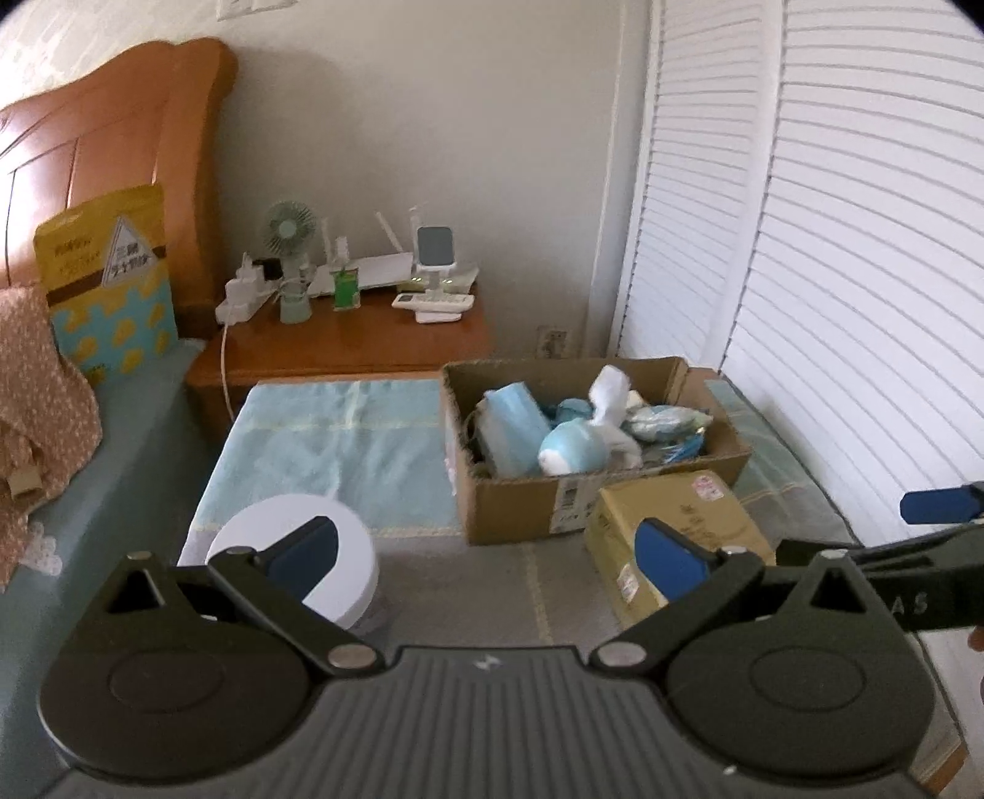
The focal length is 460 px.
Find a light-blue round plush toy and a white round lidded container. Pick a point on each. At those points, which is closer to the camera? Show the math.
Light-blue round plush toy: pixel (569, 450), depth ~ 29.5 cm
White round lidded container: pixel (350, 565), depth ~ 21.9 cm
Depths: 21.9 < 29.5
Closer: white round lidded container
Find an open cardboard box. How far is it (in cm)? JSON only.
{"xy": [523, 511], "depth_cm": 29.8}
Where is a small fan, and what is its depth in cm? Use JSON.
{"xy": [289, 231], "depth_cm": 67.4}
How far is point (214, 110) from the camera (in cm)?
60.3
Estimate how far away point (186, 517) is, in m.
0.617
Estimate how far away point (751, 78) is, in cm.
42.3
